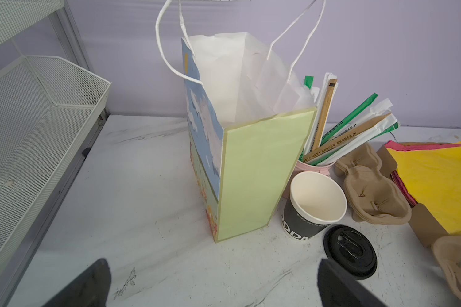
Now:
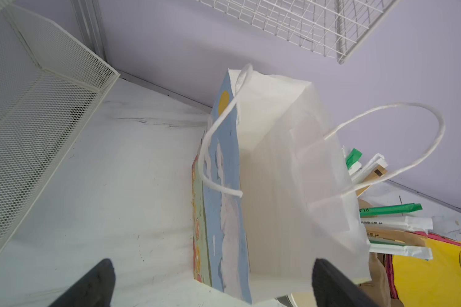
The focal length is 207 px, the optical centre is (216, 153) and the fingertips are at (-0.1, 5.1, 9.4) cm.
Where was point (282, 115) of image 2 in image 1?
[241, 71]
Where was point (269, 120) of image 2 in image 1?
[234, 82]
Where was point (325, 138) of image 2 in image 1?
[267, 58]
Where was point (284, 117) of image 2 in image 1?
[242, 70]
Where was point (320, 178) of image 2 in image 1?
[273, 85]
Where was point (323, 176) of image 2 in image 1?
[274, 83]
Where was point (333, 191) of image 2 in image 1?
[282, 84]
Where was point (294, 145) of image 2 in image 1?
[252, 82]
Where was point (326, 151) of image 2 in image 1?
[270, 65]
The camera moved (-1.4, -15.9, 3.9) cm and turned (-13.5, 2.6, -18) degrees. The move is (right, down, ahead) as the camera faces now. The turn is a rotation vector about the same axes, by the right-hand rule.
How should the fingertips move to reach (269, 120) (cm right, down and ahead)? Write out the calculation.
In image 1: (234, 82)
Lens distortion: small
With the camera's turn undone = (234, 82) rotated by (13.5, -2.6, 18) degrees = (258, 32)
Disparity in y = 32 - 120 = -88 px
Pixels from centre = 32 - 153 = -121 px
Depth = (focal length * move down - pixels from centre * move ahead) / disparity = (207 * (-15.9) - (-121) * 3.9) / (-88) = (-3291.3 - (-471.9)) / (-88) = -2819.4 / (-88) = 32.0 cm
Right of the camera: about 8.1 cm
Down from the camera: about -4.8 cm
Offset = (right, down, depth) - fingertips = (8.1, -4.8, 32.0) - (-0.1, 5.1, 9.4) = (8.2, -9.9, 22.6) cm
Between the fingers? no
